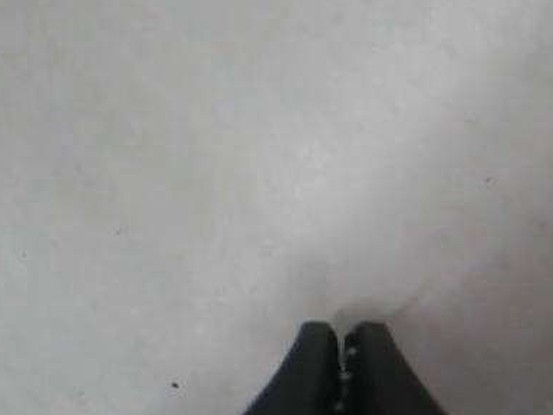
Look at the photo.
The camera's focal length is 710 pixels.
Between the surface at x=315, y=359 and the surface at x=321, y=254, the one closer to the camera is the surface at x=315, y=359.
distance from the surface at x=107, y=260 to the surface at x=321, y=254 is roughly 4.7 centimetres
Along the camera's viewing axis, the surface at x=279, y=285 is 13.4 centimetres out.
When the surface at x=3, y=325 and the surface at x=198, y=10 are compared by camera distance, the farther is the surface at x=3, y=325.
